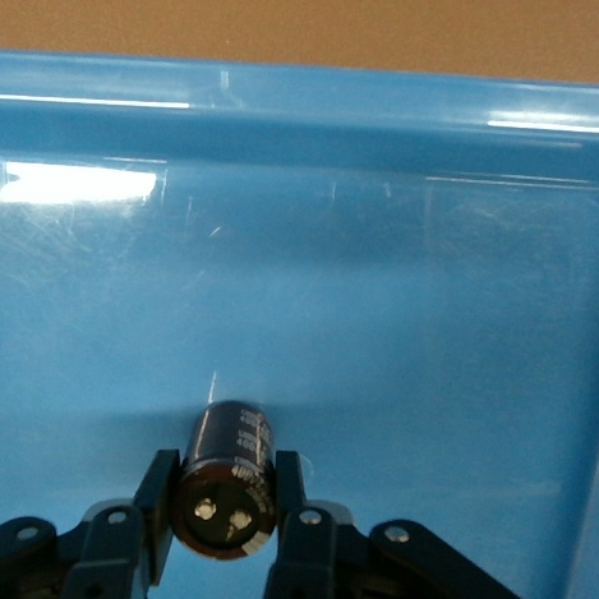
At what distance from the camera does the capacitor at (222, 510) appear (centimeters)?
The depth of the capacitor at (222, 510) is 13.5 centimeters.
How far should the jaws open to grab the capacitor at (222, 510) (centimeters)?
Width-wise, the capacitor at (222, 510) comes in at 2.7 centimeters.
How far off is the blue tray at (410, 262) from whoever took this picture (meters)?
Relative to the camera, the blue tray at (410, 262) sits at a depth of 0.167 meters.
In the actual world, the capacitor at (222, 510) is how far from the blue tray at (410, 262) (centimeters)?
Going straight from the capacitor at (222, 510) to the blue tray at (410, 262) covers 9.9 centimeters.
